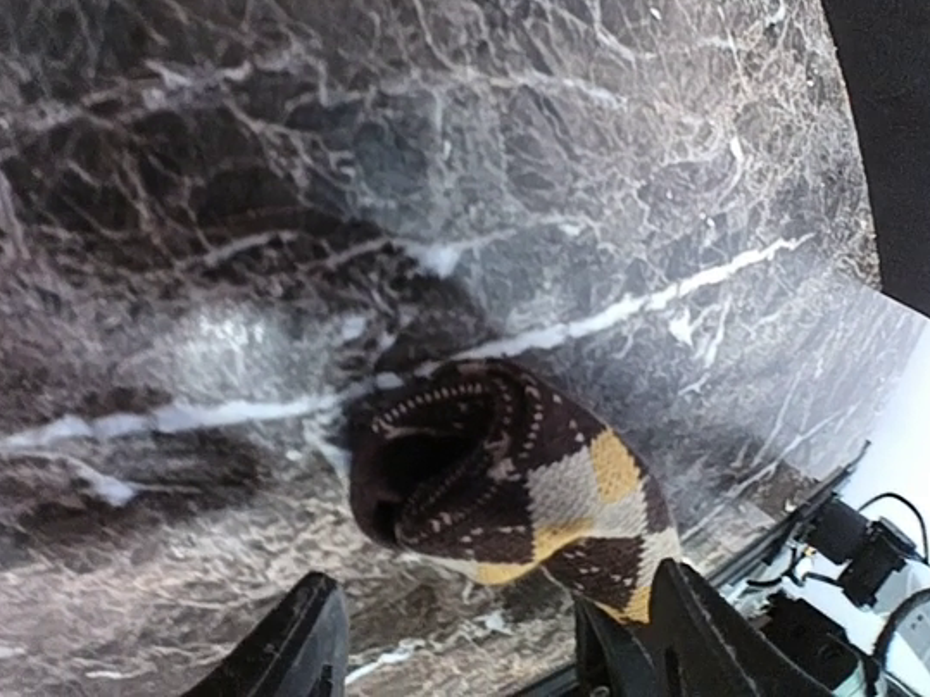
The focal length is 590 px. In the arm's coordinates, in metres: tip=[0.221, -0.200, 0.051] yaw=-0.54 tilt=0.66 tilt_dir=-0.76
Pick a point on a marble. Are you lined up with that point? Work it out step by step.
Marble: pixel (306, 137)
Going straight down, the gripper lands at: (475, 571)
Gap right in the picture ≈ -0.003 m
Gap up in the picture ≈ 0.071 m
Picture right, in the arm's axes = (cos(yaw), sin(yaw)) = (cos(-0.54), sin(-0.54)) = (0.858, -0.514)
Picture up, in the arm's axes = (-sin(yaw), cos(yaw)) = (0.514, 0.858)
Move = gap right * picture right + gap up * picture up = -0.003 * (0.858, -0.514) + 0.071 * (0.514, 0.858) = (0.034, 0.062) m
Goal = tip + move = (0.221, -0.200) + (0.034, 0.062) = (0.255, -0.138) m
Distance to move = sqrt(0.034^2 + 0.062^2) = 0.071 m
Lined up (within 0.02 m)? 0.071 >= 0.02, so no
